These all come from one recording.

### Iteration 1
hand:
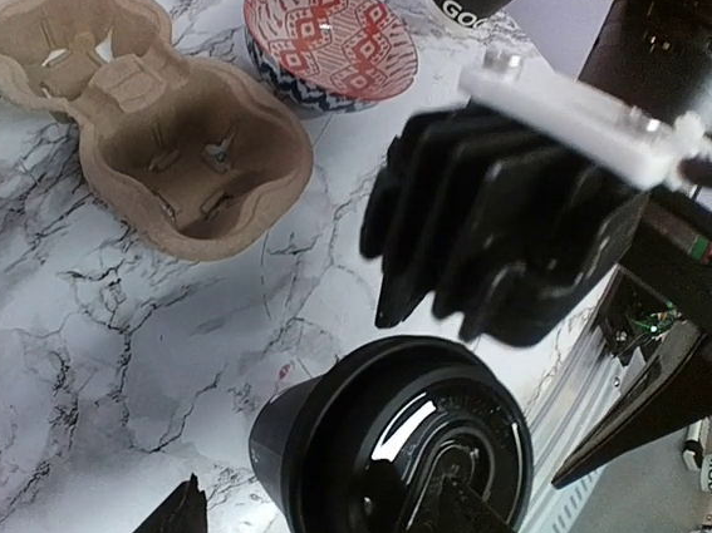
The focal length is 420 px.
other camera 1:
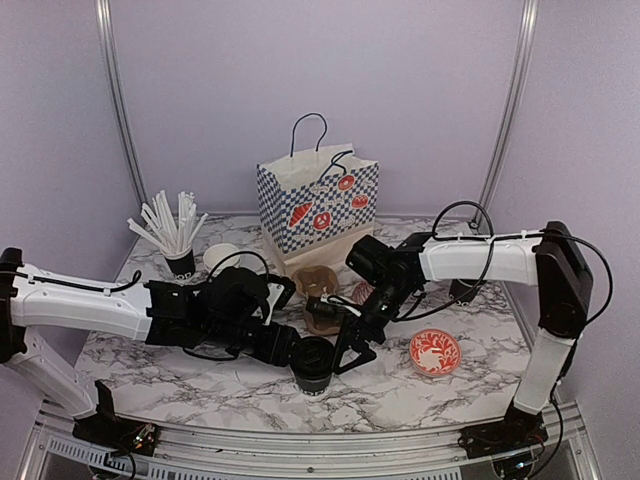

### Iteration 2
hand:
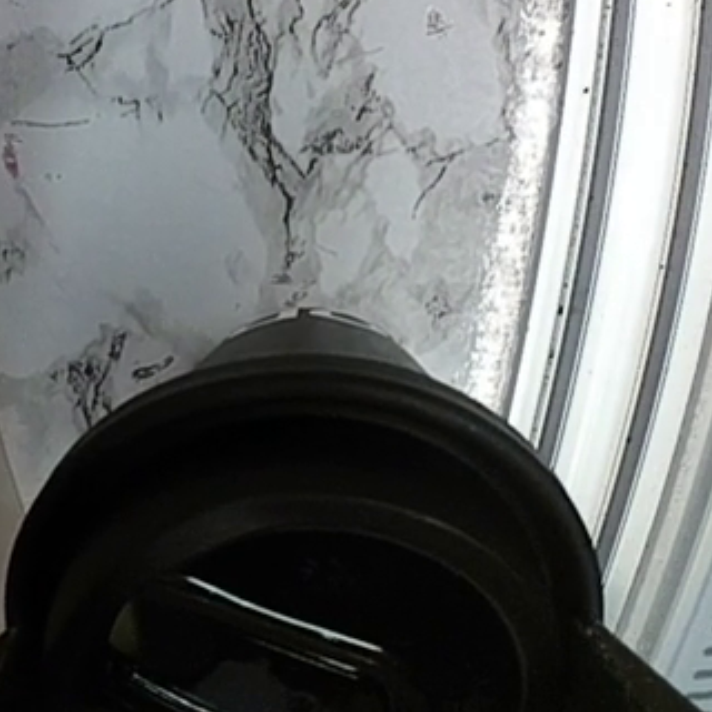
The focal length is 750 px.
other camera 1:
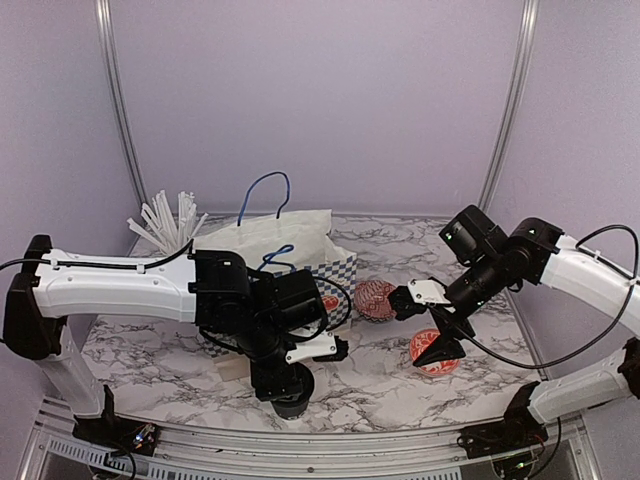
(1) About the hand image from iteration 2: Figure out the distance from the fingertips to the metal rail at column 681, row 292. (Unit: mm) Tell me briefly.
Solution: About 163 millimeters.
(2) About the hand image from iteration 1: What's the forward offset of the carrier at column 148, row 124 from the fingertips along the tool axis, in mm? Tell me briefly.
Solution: 151 millimeters in the pointing direction.
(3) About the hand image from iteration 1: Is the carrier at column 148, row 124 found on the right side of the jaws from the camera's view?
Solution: no
